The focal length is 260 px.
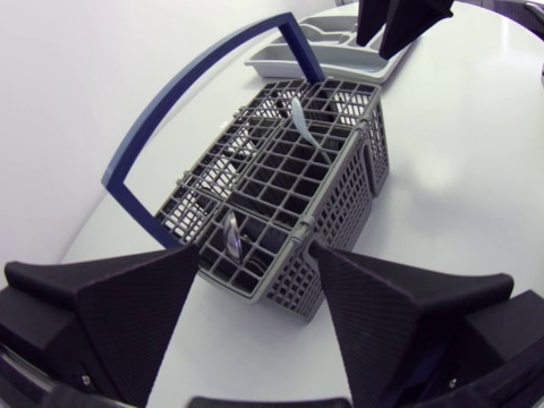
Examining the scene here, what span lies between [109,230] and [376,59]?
662mm

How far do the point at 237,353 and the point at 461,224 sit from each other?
27.5cm

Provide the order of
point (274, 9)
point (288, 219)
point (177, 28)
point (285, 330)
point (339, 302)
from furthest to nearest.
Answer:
point (274, 9)
point (177, 28)
point (285, 330)
point (288, 219)
point (339, 302)

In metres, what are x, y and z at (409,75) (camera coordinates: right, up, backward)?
(0.251, 0.228, -0.374)

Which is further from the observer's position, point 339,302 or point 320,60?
point 320,60

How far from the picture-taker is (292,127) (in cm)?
22.3

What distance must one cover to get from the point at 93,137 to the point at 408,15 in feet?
2.332

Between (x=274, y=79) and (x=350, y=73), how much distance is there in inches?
8.69

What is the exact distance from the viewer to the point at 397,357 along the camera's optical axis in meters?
0.047

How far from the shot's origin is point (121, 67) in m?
0.531

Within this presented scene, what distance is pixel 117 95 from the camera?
0.554m

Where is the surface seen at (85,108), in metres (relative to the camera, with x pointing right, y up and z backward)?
(-0.483, 0.237, -0.501)

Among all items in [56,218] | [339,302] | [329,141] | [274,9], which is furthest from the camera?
[274,9]

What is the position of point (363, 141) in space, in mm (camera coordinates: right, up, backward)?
(74, 50, -195)

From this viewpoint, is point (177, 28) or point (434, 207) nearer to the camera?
point (434, 207)

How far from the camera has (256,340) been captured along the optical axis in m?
0.247

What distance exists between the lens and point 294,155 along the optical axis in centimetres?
19.8

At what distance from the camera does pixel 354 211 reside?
0.733ft

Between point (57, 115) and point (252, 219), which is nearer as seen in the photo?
point (252, 219)

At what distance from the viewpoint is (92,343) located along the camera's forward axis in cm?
4.0

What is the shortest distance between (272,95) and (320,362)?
0.940ft

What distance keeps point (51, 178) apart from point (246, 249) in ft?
2.108

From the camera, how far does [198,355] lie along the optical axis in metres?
0.259
